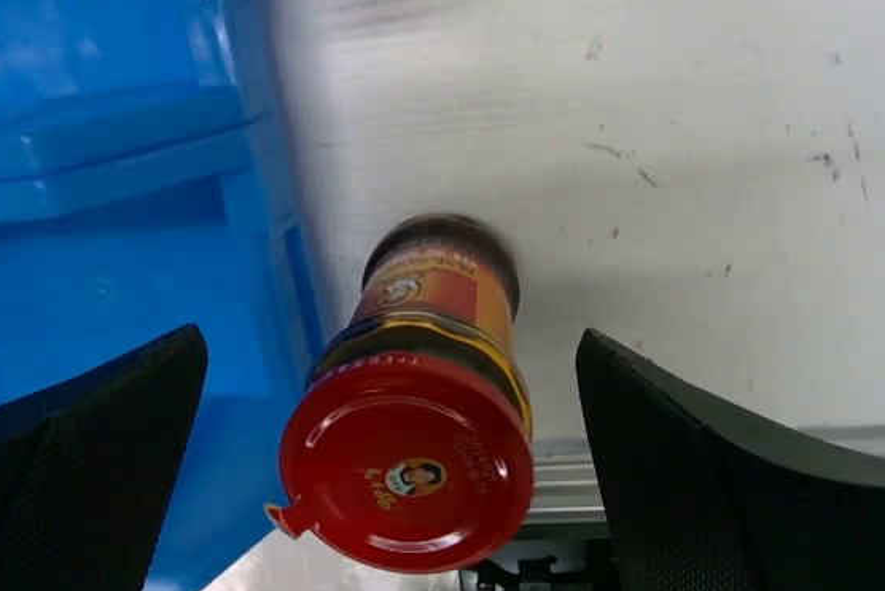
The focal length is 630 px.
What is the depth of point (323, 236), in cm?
28.0
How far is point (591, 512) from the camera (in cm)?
32.5
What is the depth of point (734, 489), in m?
0.08
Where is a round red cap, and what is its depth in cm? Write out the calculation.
Location: (406, 454)
Edge pixels: (289, 422), (529, 502)
Size in the image = sqrt((529 - 289)^2 + (502 - 422)^2) = 253 px
Physical size ≈ 6.3 cm
Distance = focal length * physical size / size in the image = 630 * 6.3 / 253 = 15.7 cm
